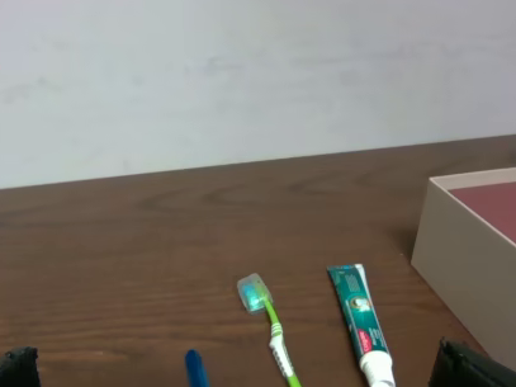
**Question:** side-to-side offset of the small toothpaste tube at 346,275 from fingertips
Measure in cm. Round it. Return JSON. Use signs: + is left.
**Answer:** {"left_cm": -11}

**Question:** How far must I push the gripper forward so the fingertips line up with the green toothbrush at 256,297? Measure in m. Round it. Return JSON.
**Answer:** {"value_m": 0.22}

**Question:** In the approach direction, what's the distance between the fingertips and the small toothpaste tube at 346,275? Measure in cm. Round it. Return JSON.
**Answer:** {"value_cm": 24}

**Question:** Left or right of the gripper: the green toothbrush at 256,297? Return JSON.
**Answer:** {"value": "right"}

